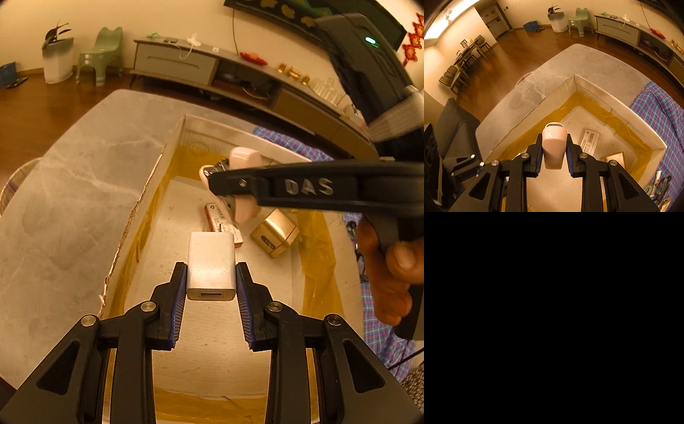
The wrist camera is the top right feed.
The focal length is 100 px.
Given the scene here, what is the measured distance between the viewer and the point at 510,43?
217.5 cm

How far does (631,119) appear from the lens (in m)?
0.122

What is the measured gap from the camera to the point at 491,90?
1270mm

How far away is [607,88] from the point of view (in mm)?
279

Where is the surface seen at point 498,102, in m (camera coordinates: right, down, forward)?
(-0.684, -0.096, 1.092)

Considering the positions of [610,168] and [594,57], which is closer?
[610,168]

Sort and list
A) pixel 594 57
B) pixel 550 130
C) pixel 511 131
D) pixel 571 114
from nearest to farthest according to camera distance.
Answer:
pixel 550 130 → pixel 511 131 → pixel 571 114 → pixel 594 57

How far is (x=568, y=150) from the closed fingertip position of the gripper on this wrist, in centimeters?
4.1

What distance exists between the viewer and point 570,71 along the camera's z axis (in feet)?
1.152

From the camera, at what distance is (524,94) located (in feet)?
1.180

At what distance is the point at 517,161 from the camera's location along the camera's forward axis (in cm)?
6.7

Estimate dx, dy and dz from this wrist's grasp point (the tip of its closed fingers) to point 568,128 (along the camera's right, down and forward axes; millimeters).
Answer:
(36, 10, 128)

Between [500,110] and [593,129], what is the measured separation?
13.52 inches

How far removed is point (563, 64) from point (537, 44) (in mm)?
1603

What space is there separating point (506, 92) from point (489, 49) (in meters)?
3.123

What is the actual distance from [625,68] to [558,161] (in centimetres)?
40.0

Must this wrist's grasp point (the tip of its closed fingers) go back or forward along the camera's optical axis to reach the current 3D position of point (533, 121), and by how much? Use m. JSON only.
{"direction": "forward", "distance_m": 0.051}

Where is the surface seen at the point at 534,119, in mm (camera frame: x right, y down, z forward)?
(-35, 17, 180)

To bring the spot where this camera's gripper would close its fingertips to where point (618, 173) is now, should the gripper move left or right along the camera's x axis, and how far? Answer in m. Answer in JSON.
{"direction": "right", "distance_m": 0.045}

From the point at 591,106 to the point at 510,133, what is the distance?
17.3cm

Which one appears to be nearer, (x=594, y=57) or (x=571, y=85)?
(x=571, y=85)

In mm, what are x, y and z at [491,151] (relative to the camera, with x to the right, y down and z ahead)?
(-115, 76, 148)

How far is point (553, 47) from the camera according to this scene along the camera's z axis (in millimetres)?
1333

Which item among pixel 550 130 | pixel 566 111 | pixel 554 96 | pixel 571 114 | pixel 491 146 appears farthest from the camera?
pixel 491 146

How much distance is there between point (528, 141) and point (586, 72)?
294 millimetres

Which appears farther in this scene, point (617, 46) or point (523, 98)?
point (617, 46)

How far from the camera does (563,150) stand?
3.76 inches
